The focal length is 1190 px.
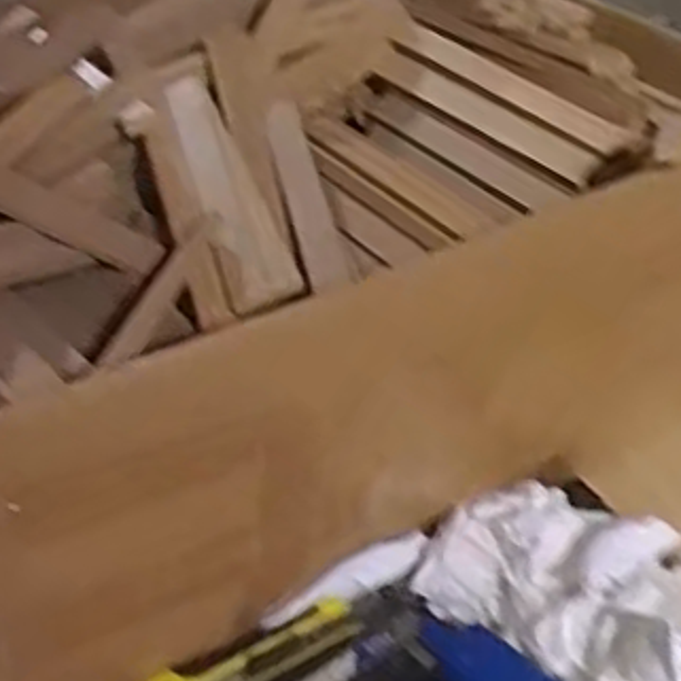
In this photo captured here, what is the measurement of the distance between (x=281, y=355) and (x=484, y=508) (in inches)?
8.39

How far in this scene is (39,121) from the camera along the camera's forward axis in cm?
63.4

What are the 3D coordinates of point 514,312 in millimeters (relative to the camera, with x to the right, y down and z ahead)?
(85, -13, 592)

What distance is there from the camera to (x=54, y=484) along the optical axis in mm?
476

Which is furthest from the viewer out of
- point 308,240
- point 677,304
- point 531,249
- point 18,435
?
point 677,304

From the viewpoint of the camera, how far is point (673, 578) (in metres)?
0.641

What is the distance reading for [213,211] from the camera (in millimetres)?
644

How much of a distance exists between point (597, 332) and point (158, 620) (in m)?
0.282

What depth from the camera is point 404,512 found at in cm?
65.1

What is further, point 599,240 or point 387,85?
point 387,85

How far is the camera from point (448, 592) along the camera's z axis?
25.65 inches

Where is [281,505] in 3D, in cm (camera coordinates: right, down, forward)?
(-2.9, 8.0, 57.2)

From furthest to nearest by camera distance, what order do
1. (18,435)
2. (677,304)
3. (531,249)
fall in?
(677,304) > (531,249) > (18,435)

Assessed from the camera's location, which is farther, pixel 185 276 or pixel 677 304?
pixel 677 304

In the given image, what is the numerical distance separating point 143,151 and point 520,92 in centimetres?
26.7

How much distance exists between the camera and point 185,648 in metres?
0.607

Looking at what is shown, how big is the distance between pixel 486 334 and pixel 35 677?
272 millimetres

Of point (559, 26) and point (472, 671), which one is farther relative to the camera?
point (559, 26)

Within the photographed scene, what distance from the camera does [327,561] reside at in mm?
636

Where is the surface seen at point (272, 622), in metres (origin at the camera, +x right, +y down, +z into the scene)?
(-0.036, 0.152, 0.633)

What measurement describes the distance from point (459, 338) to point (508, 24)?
295 mm

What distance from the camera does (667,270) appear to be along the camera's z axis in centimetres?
70.6

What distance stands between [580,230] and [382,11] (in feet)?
0.834
